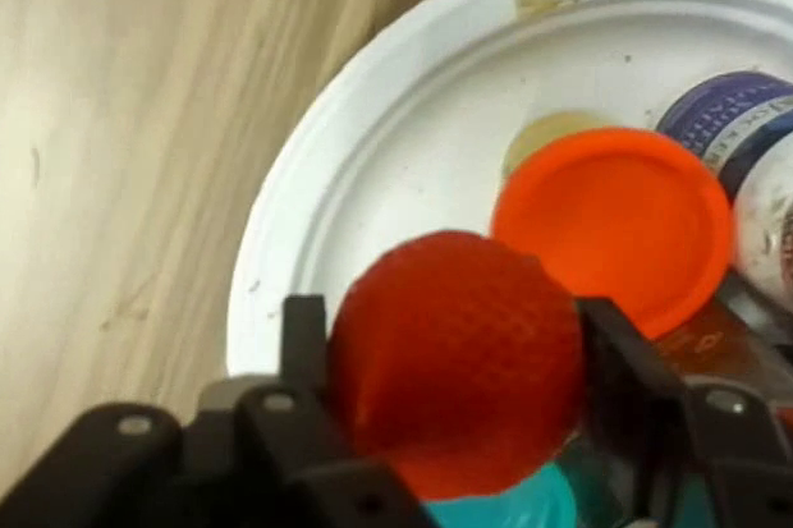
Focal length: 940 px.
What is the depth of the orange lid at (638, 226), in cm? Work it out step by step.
True size ≈ 5.1 cm
Opposite edges: (525, 159), (724, 277)
Size in the image = √((724 - 525)² + (277 - 159)²) = 231 px
Depth = focal length × true size / size in the image = 940 × 5.1 / 231 = 20.8 cm
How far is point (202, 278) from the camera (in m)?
0.27
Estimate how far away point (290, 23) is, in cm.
24.8
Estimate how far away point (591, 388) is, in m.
0.15
